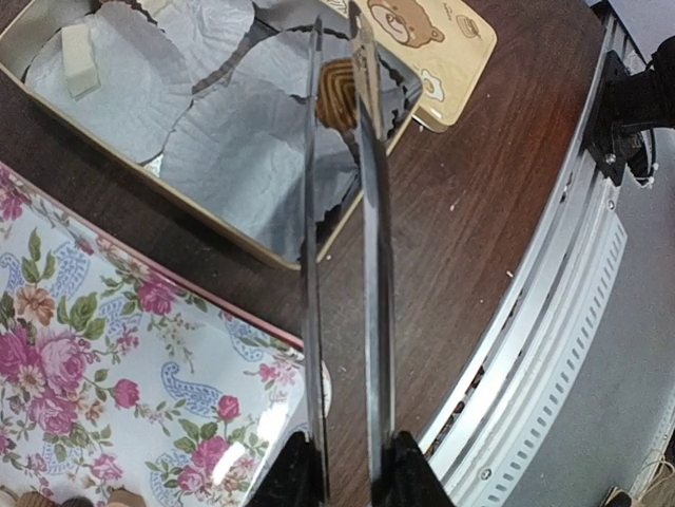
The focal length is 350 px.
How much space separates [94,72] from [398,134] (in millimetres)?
156

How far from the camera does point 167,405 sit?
6.09 inches

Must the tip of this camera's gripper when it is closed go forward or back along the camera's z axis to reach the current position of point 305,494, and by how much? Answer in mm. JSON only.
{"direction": "back", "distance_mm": 31}

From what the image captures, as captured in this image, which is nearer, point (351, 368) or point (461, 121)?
point (351, 368)

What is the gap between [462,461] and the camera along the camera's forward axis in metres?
0.225

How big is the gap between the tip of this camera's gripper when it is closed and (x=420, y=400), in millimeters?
132

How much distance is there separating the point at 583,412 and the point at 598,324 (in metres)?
0.087

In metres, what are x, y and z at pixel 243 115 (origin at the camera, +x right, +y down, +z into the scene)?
(-0.052, -0.074, 0.162)

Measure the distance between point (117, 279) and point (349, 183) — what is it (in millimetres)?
126

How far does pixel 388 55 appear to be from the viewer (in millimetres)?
154

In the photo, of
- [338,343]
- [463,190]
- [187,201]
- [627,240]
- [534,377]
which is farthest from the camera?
[627,240]

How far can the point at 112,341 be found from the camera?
14.6 centimetres

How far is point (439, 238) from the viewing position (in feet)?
0.708

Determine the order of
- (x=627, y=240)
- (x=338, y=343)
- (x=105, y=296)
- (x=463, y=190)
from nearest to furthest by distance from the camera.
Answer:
(x=105, y=296) < (x=338, y=343) < (x=463, y=190) < (x=627, y=240)

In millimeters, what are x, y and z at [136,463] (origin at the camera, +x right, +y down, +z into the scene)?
(-112, 106, 146)

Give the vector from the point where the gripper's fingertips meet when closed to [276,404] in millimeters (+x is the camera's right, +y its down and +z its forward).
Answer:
(-38, 21, 82)

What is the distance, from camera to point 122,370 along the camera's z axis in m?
0.147

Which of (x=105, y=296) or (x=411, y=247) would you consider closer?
(x=105, y=296)

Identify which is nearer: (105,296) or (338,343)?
(105,296)

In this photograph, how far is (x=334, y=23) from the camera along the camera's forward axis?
0.493 ft

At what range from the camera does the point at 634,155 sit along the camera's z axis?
12.39 inches

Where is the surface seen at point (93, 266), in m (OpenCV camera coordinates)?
(-0.123, 0.002, 0.143)

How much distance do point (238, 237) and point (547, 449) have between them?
1.019 feet

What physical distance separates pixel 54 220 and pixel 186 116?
8.3 cm

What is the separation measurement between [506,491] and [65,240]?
0.358m

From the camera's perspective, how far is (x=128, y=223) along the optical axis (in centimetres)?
15.5

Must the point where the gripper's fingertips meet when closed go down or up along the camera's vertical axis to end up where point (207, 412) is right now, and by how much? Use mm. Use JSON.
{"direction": "down", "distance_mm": 23}
